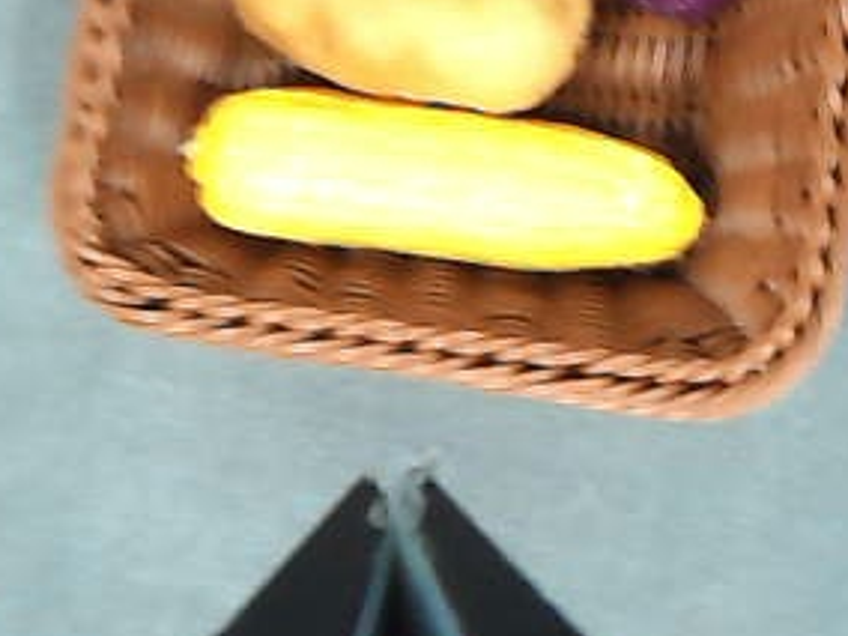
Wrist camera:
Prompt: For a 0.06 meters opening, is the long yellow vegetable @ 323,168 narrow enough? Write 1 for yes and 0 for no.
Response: 1

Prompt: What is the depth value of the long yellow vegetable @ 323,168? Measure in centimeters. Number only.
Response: 33.3

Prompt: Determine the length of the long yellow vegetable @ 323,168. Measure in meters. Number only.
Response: 0.132

